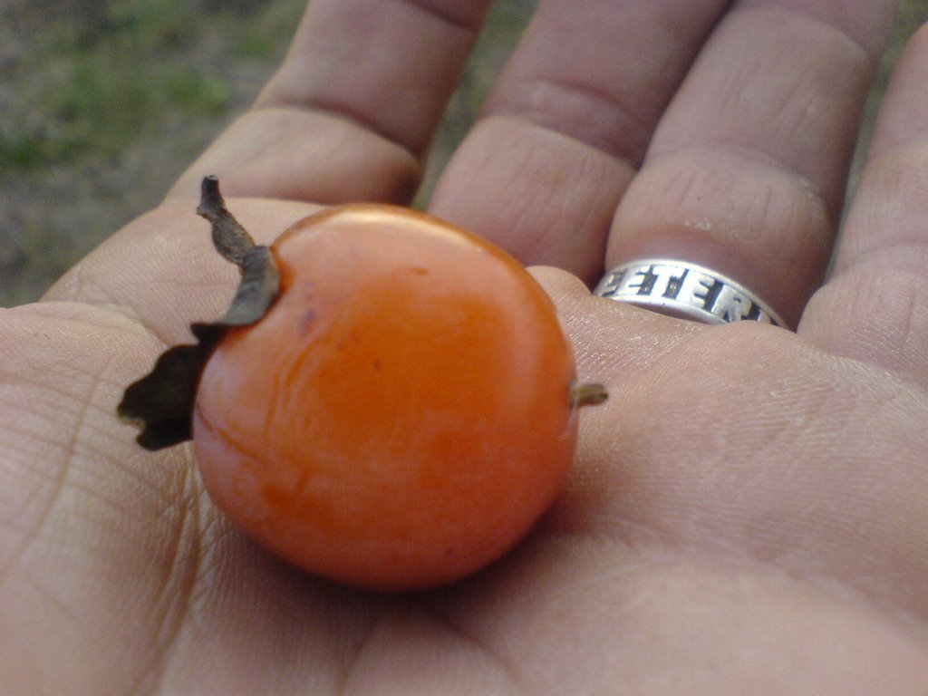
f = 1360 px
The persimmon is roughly 33 millimeters across.
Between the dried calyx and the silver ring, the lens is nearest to the dried calyx.
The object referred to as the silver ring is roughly 23 millimeters long.
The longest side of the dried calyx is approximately 20 millimeters.
